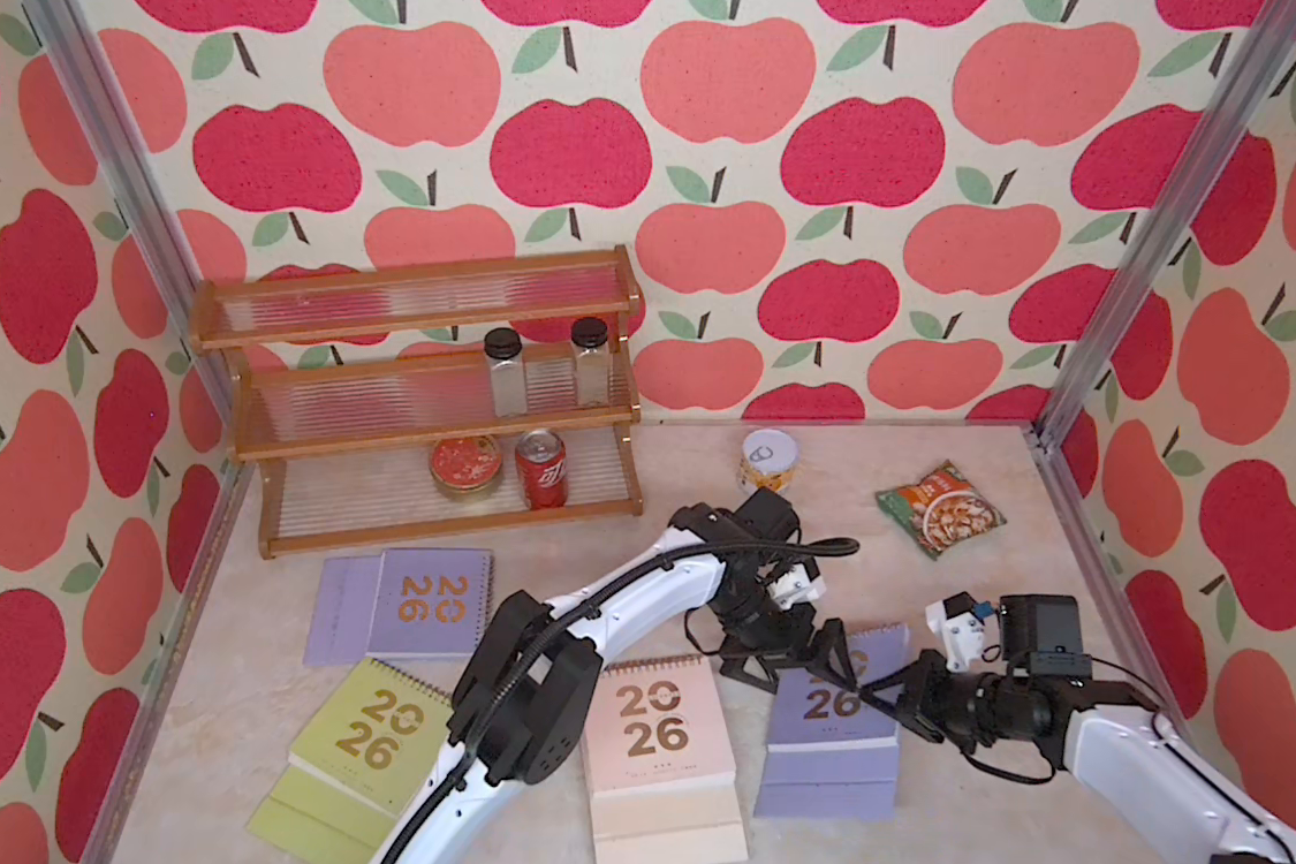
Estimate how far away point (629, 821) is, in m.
0.85
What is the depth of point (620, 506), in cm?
111.4
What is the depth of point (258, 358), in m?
1.16
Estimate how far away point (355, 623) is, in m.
1.01
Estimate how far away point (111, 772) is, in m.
0.94
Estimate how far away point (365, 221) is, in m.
1.02
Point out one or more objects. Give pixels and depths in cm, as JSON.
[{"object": "red soda can", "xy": [544, 456], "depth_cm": 104.0}, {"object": "green orange snack packet", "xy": [950, 512], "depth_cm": 109.4}, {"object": "wooden tiered shelf rack", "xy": [410, 398], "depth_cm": 117.9}, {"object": "flat red tin can", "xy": [462, 467], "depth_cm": 111.6}]
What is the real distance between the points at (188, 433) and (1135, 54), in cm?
118.1
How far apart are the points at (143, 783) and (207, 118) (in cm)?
72.5
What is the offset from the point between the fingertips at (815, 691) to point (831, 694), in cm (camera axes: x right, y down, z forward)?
1.1, -0.3, -2.5
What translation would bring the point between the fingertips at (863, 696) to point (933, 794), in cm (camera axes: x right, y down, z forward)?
7.9, 10.7, 1.5
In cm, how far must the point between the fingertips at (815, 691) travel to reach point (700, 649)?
16.6
